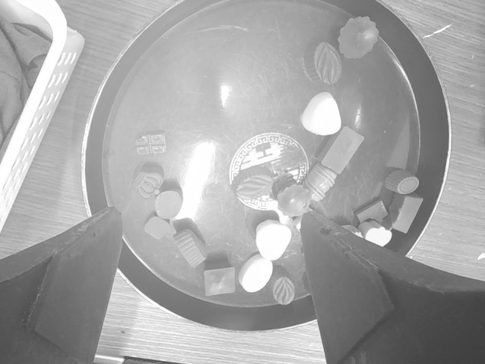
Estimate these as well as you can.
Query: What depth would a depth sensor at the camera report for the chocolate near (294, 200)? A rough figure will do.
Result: Seen from the camera, the chocolate near (294, 200) lies at a depth of 0.29 metres.
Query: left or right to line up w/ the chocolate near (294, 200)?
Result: In this image, the chocolate near (294, 200) sits on the gripper's right.
